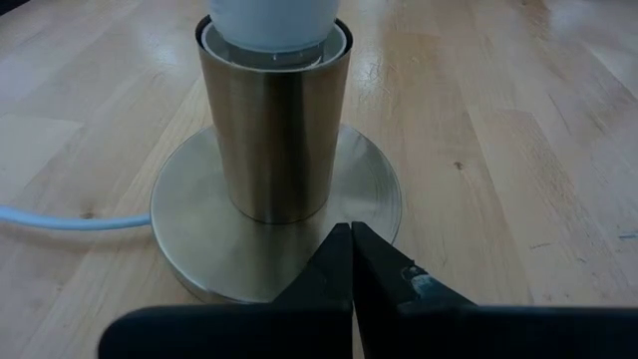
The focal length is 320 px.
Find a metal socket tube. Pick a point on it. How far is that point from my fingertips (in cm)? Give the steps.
Where the fingertips would meet: at (351, 238), depth ≈ 11.0 cm
Metal socket tube: at (275, 103), depth ≈ 8.4 cm
Ahead = object depth - fingertip depth = 8.4 - 11.0 = -2.6 cm
Right of the fingertips ≈ -2.2 cm
Down from the fingertips ≈ -4.0 cm
Distance = √(ahead² + right² + down²) = √((-2.6)² + (-2.2)² + (-4.0)²) = 5.3 cm
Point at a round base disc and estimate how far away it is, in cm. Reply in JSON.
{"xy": [237, 257], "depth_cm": 11.4}
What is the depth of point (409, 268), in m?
0.073
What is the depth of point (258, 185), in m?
0.111
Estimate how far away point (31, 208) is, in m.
0.132
